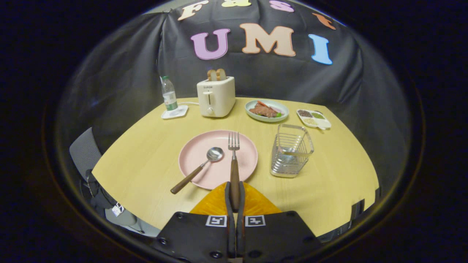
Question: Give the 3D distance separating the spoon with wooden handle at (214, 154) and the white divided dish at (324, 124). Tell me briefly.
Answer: About 0.494 metres.

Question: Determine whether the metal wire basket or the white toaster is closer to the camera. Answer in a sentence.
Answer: It's the metal wire basket.

